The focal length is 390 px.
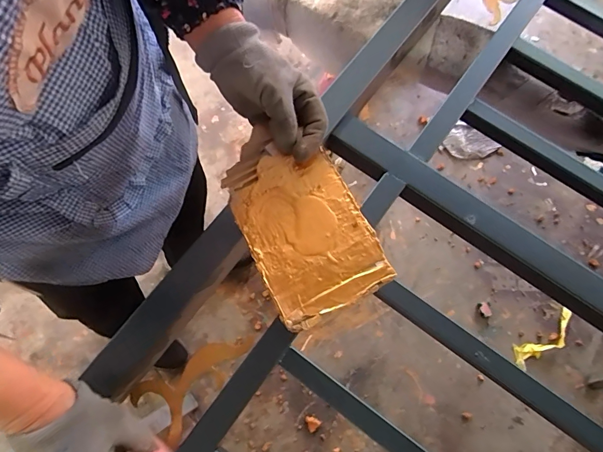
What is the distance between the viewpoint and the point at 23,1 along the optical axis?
199 millimetres

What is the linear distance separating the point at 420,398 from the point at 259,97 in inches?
43.99

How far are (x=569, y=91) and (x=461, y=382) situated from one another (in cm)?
84.2

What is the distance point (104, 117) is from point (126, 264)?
286 millimetres

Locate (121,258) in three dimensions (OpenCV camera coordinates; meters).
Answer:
(-0.264, 0.048, 0.571)

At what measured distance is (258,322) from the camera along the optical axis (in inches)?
46.92

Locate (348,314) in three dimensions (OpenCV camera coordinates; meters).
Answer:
(0.148, 0.278, 1.215)

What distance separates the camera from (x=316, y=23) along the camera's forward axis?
24.52 inches

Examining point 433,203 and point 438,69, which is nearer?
point 433,203

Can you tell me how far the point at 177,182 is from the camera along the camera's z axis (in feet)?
2.016

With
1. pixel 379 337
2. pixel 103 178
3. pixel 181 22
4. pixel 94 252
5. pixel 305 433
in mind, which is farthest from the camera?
pixel 379 337

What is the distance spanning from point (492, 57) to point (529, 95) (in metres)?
0.088

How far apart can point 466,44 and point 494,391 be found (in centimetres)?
91.8

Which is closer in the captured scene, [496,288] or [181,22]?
[181,22]

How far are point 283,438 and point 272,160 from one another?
991mm

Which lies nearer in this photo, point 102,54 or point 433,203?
point 102,54

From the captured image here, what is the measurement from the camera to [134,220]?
0.546m

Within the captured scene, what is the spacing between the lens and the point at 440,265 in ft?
4.328

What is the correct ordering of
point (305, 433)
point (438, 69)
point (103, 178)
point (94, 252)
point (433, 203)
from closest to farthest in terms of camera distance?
1. point (103, 178)
2. point (433, 203)
3. point (94, 252)
4. point (438, 69)
5. point (305, 433)

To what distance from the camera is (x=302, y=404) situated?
1.115 m

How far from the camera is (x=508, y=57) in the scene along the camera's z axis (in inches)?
22.61

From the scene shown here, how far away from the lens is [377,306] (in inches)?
46.11

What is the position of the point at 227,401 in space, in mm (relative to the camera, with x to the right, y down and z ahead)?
(-78, 187, 414)
